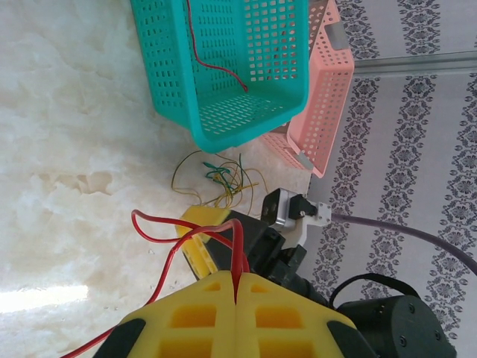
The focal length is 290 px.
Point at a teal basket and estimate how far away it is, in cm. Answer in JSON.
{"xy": [256, 39], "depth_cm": 46.2}
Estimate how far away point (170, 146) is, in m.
0.400
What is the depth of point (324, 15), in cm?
51.9
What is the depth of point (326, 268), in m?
0.813
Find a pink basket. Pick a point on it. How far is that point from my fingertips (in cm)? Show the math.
Where the fingertips would meet: at (236, 288), depth ≈ 9.4 cm
Pink basket: at (303, 141), depth ≈ 68.8 cm
Ahead = object depth - fingertip depth = 68.8 - 9.4 = 59.4 cm
Right of the fingertips ≈ 16.4 cm
Down from the fingertips ≈ -12.8 cm
Total distance = √(ahead² + right² + down²) = √(59.4² + 16.4² + (-12.8)²) = 62.9 cm
